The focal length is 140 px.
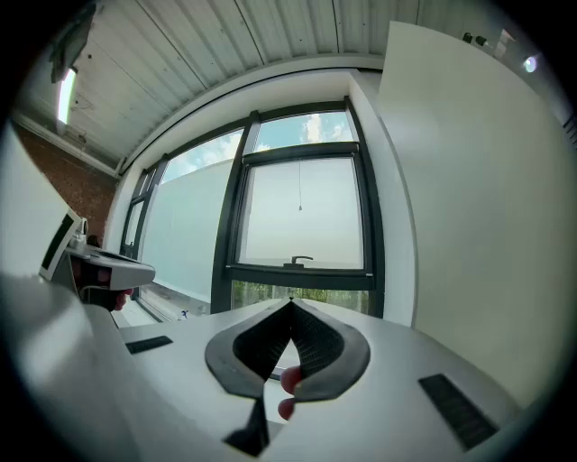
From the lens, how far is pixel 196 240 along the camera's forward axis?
99.2cm

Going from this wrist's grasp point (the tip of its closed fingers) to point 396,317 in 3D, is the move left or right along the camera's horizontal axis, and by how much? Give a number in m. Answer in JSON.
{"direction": "right", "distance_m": 0.413}

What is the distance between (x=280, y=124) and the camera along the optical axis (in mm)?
1128

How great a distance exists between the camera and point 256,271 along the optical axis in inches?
29.77

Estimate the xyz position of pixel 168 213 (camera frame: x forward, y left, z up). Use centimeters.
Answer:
(119.8, 136.8, 20.1)

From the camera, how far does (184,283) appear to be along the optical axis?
94.4 cm

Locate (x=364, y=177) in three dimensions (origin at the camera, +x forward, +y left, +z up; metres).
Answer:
(0.723, -0.434, 0.323)

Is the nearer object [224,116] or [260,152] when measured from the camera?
[260,152]

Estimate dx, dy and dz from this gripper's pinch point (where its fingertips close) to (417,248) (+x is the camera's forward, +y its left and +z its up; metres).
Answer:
(0.222, -0.394, 0.001)

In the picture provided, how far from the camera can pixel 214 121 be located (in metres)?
1.178

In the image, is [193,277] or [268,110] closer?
[193,277]

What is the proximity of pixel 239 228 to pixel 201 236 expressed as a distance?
0.396 m

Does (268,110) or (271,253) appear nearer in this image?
(271,253)

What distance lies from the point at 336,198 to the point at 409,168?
50.6cm

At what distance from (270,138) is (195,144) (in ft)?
3.631

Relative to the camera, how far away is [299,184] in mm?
904

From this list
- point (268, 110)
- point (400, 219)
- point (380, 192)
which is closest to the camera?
point (400, 219)

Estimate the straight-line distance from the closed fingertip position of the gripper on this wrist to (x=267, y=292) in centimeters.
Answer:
76.6

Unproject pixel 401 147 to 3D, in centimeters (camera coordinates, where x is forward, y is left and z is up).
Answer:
(35.0, -37.9, 29.0)

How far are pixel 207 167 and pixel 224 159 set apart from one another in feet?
0.672

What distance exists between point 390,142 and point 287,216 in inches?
26.68

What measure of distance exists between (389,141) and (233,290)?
1196 mm

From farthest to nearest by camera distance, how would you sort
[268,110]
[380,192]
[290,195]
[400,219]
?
[268,110], [290,195], [380,192], [400,219]

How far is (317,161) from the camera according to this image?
921 millimetres

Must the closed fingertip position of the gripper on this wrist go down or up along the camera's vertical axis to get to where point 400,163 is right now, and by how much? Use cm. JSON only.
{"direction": "up", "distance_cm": 29.3}

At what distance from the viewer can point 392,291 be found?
47.0 cm

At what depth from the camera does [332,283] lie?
25.80 inches
